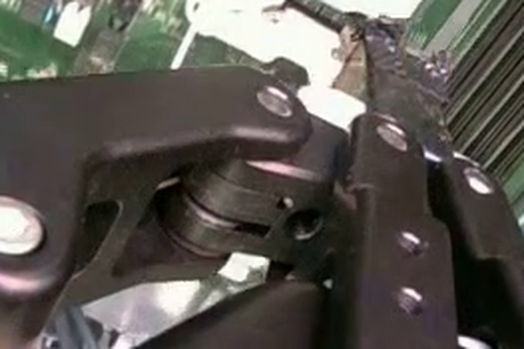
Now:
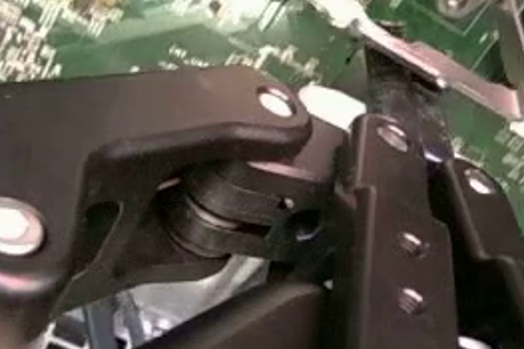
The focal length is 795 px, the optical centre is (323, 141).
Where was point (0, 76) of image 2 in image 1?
out of view
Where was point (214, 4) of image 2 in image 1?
hidden
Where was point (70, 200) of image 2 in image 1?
on the gripper
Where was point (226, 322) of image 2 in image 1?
on the gripper
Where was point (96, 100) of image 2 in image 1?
on the gripper
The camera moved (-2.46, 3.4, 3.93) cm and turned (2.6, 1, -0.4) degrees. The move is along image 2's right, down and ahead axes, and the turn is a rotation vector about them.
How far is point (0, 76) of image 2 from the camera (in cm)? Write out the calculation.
In image 1: out of view, so can't triangulate
Depth ~ 21.3 cm
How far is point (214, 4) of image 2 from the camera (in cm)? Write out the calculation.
In image 1: hidden, so can't triangulate
Depth ~ 20.3 cm
